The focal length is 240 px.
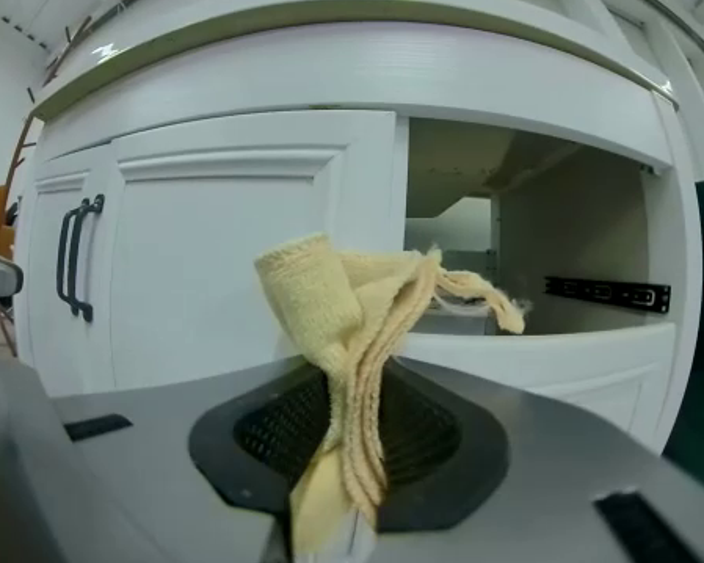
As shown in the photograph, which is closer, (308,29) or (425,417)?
(425,417)

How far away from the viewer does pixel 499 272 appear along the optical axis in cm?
53.0

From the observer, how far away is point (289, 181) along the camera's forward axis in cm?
14.4

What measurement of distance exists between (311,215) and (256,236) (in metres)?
0.040

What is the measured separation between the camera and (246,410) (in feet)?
0.199

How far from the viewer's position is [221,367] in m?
0.161

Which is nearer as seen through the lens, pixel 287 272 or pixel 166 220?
pixel 287 272

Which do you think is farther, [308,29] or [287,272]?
[308,29]

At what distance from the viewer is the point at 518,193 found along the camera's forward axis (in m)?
0.442

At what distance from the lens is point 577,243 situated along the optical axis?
0.278m

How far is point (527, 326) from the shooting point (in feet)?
1.293

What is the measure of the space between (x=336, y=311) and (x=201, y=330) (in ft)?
0.412

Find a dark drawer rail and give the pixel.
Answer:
(609, 294)

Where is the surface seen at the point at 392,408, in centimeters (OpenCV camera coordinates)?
(1.6, 5.2, 9.2)

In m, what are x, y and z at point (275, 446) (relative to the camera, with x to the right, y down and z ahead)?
(-0.025, 0.056, 0.072)

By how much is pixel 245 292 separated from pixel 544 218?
0.496 metres

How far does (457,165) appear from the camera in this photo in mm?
217

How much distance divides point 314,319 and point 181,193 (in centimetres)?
15.7
